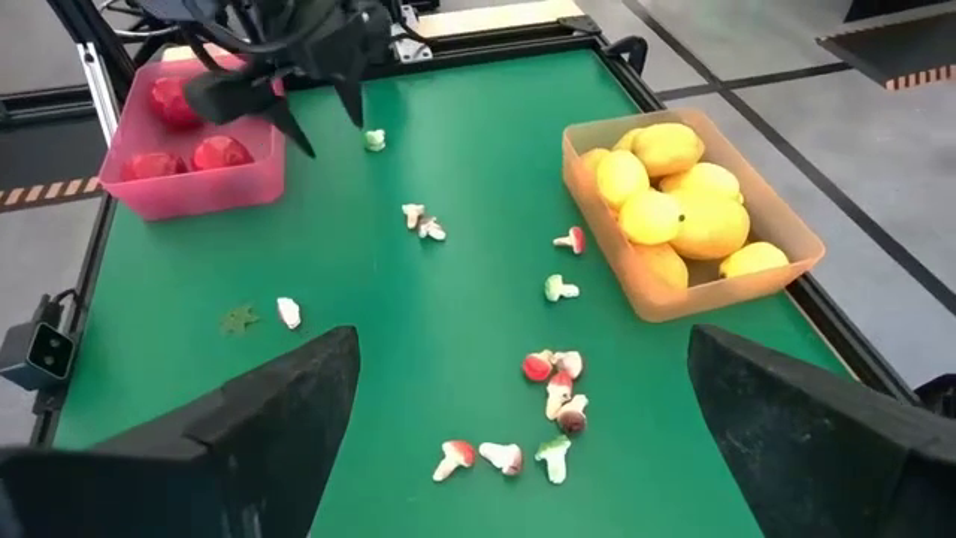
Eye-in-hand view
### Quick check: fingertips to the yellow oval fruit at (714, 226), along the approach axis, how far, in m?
0.38 m

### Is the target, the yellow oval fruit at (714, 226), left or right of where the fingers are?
right

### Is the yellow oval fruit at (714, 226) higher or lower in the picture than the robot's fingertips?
higher

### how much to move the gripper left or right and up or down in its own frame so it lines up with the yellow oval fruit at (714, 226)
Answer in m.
right by 0.23 m and down by 0.08 m

